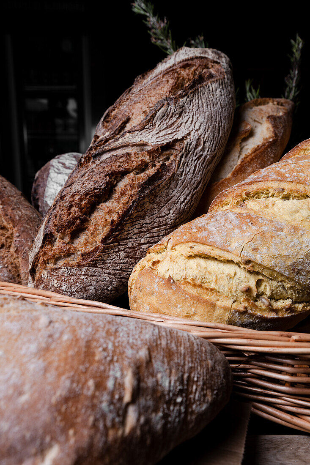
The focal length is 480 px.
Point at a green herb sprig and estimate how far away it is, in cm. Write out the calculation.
Pixel: (294, 71)
Endpoints: (295, 105), (297, 33)
Size in the image = sqrt((297 - 295)^2 + (105 - 33)^2) = 72 px
True size: about 8.7 cm
Distance = focal length * true size / size in the image = 480 * 8.7 / 72 = 58.0 cm
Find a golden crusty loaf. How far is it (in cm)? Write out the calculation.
Pixel: (137, 175)
Endpoints: (57, 291), (223, 54)
Size in the image = sqrt((223 - 57)^2 + (291 - 54)^2) = 289 px
True size: about 26.5 cm
Distance = focal length * true size / size in the image = 480 * 26.5 / 289 = 44.0 cm
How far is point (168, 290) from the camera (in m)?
0.367
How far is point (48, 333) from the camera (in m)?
0.284
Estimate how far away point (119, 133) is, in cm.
45.5
